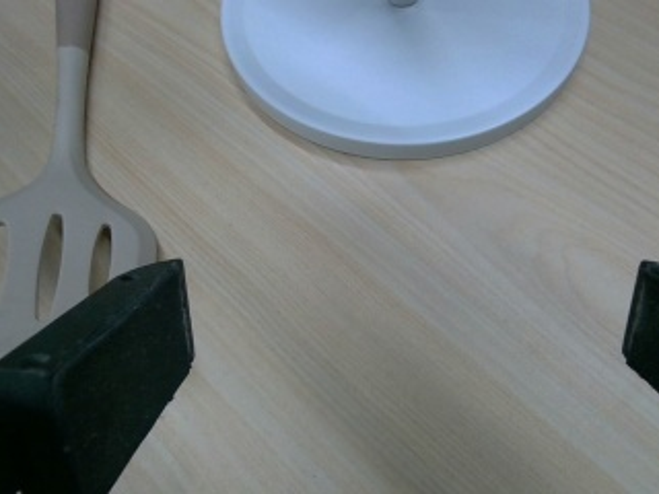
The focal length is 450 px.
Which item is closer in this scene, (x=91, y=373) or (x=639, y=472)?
(x=91, y=373)

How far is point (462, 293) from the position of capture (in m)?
0.194

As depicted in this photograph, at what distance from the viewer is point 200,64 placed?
10.34 inches

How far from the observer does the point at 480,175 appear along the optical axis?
21.5cm

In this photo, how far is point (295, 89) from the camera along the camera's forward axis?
0.772ft

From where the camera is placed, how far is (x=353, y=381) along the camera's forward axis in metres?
0.185

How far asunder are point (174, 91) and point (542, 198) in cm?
20.5

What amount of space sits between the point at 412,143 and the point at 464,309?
8.3 centimetres

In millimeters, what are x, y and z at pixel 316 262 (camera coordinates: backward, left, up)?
(-207, 6, -7)

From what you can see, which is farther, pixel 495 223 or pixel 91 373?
pixel 495 223

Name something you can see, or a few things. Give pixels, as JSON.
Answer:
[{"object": "slotted spatula", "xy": [46, 256]}]

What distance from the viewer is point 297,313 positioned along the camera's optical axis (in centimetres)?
19.9

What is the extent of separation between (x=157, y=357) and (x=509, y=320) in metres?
0.152

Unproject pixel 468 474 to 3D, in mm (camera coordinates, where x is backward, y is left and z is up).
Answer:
(-167, -53, -87)

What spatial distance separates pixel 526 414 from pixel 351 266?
9.6cm

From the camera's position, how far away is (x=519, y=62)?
226 mm

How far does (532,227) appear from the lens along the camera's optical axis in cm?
20.2

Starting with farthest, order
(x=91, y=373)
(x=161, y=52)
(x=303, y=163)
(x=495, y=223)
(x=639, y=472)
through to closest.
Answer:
(x=161, y=52) → (x=303, y=163) → (x=495, y=223) → (x=639, y=472) → (x=91, y=373)
